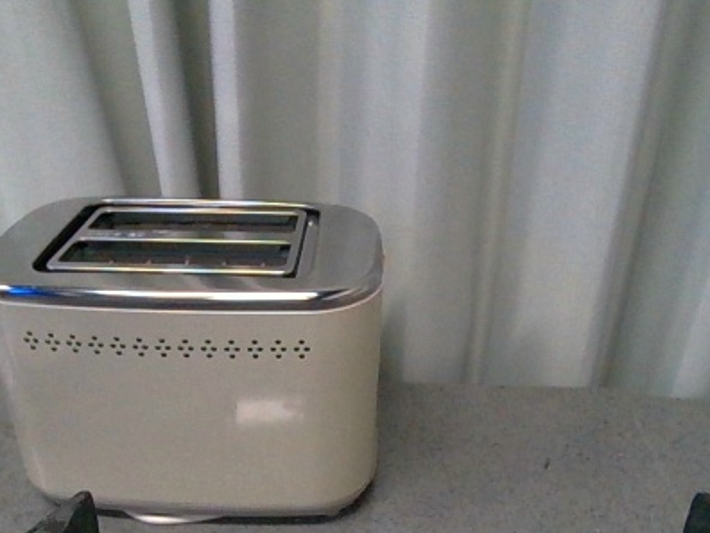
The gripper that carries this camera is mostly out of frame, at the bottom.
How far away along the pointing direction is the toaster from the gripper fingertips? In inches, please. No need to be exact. 11 inches
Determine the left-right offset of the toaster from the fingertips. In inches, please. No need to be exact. left 3 inches
